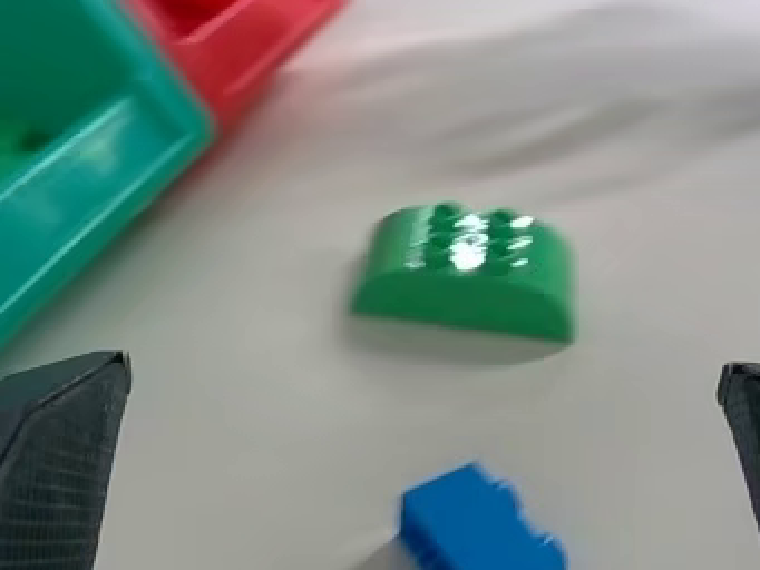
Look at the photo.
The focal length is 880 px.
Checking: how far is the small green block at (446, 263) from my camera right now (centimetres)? 24.4
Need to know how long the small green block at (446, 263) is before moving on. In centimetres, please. 5.8
